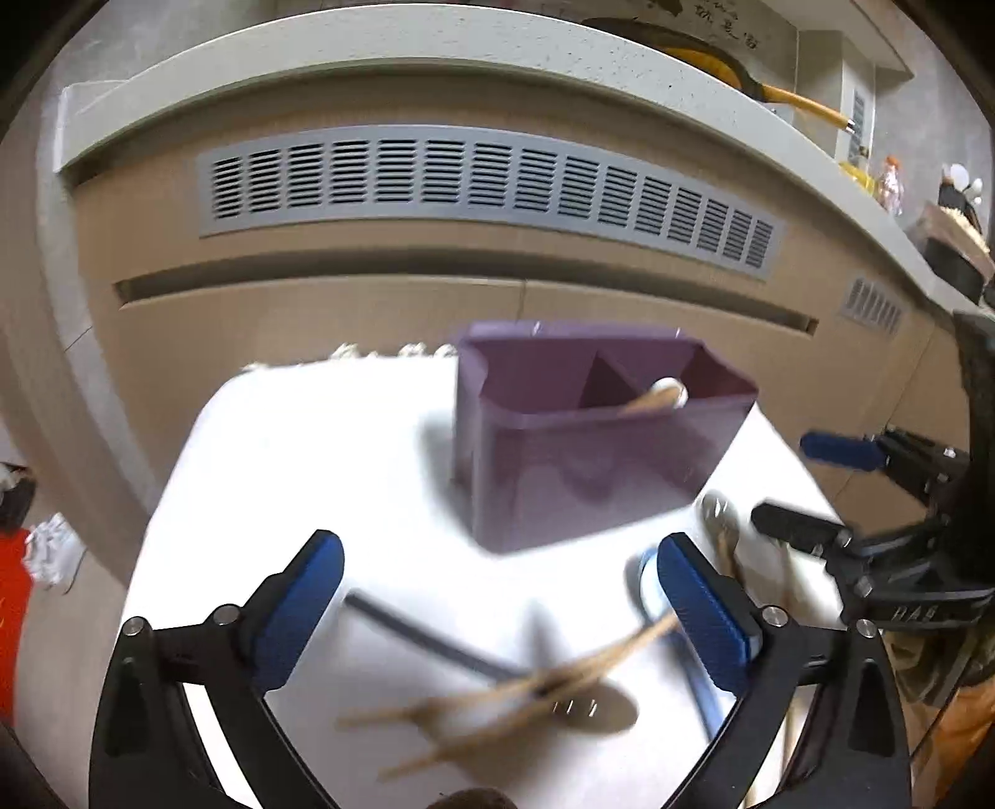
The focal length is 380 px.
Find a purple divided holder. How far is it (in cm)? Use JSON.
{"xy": [551, 462], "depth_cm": 17.2}
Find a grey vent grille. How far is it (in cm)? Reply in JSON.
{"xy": [347, 172], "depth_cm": 24.0}
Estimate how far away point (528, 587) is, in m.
0.205
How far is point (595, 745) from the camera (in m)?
0.133
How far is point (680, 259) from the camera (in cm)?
32.8
